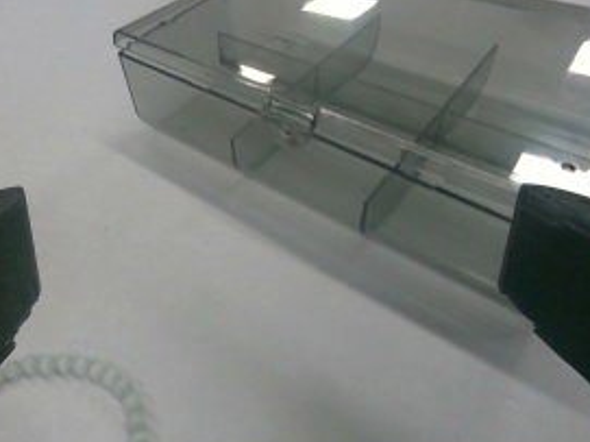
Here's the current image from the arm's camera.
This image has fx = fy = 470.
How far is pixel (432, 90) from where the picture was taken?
About 25.0 centimetres.
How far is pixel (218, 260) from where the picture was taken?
About 17.8 centimetres.
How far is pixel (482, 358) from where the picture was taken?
About 15.6 centimetres.
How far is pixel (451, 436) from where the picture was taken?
About 14.0 centimetres.
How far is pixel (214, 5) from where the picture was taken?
About 21.9 centimetres.
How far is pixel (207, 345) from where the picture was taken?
About 15.5 centimetres.
